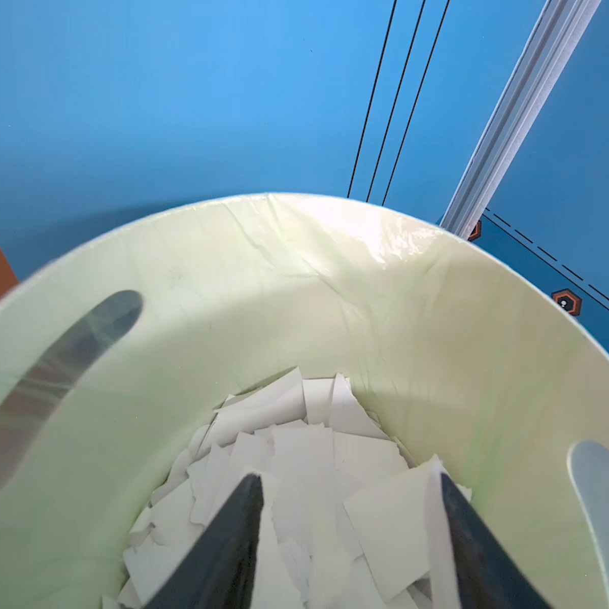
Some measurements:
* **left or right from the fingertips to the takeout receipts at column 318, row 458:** left
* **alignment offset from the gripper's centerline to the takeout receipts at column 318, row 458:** 3 cm left, 17 cm down
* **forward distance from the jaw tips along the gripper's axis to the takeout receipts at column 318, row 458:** 15 cm
